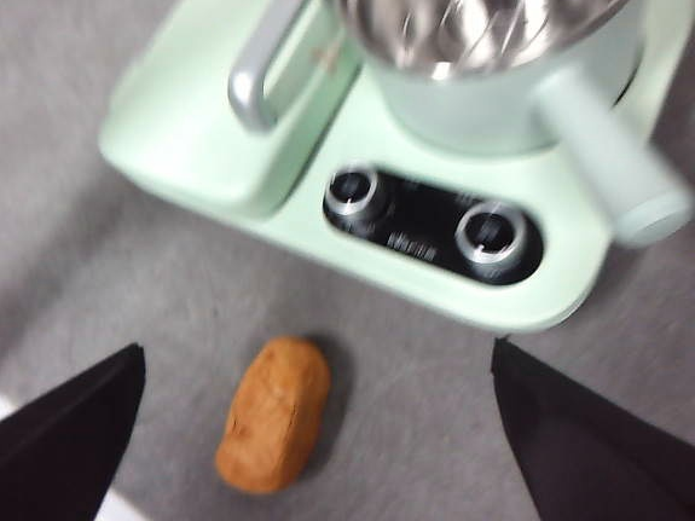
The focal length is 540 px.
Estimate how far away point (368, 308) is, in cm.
37.2
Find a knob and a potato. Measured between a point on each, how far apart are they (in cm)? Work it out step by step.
Knob: pixel (492, 230), depth: about 28.4 cm
Potato: pixel (274, 417), depth: about 31.6 cm
Gap across the image: about 15.9 cm
Depth gap = 31.6 - 28.4 = 3.2 cm
Distance = sqrt(gap across the image^2 + depth gap^2) = sqrt(15.9^2 + 3.2^2) = 16.2 cm
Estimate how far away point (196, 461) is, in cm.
37.5
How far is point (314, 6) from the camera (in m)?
0.364
